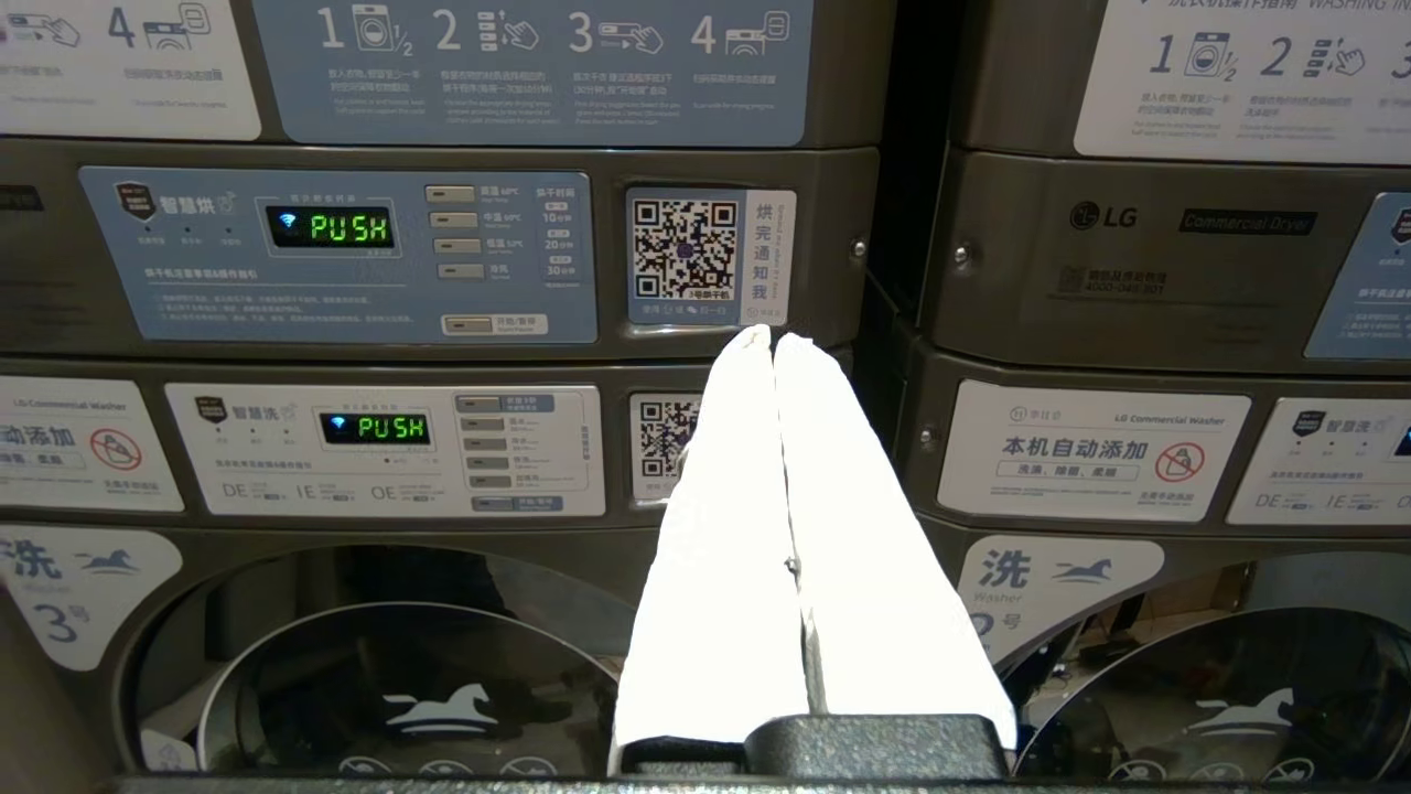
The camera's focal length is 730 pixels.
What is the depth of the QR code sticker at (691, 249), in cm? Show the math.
Real span ≈ 6.2 cm
Edge pixels: (634, 248), (737, 251)
Span in the image = sqrt((737 - 634)^2 + (251 - 248)^2) = 103 px
Depth = focal length * real span / span in the image = 730 * 6.2 / 103 = 43.9 cm
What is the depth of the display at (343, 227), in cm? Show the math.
Real span ≈ 6.9 cm
Edge pixels: (269, 227), (390, 227)
Span in the image = 390 - 269 = 121 px
Depth = focal length * real span / span in the image = 730 * 6.9 / 121 = 41.6 cm
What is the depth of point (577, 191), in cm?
41.3
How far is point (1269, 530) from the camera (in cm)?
53.6
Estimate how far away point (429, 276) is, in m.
0.431
